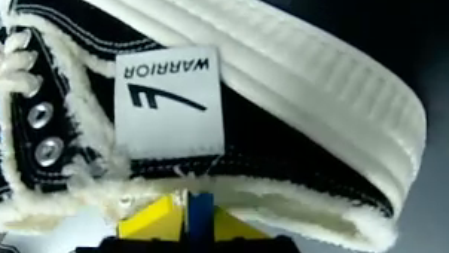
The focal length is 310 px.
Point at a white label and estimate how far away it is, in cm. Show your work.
Position in the image: (167, 95)
Edges: (163, 50), (171, 157)
Span in pixels = √((171 - 163)² + (157 - 50)²) = 107 px
Real span ≈ 3.4 cm
Distance from the camera = focal length · real span / span in pixels = 310 · 3.4 / 107 = 9.9 cm
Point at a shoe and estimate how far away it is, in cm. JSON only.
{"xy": [326, 130], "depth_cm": 8.5}
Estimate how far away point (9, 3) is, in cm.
15.0
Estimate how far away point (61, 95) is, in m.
0.112
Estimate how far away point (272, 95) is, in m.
0.091
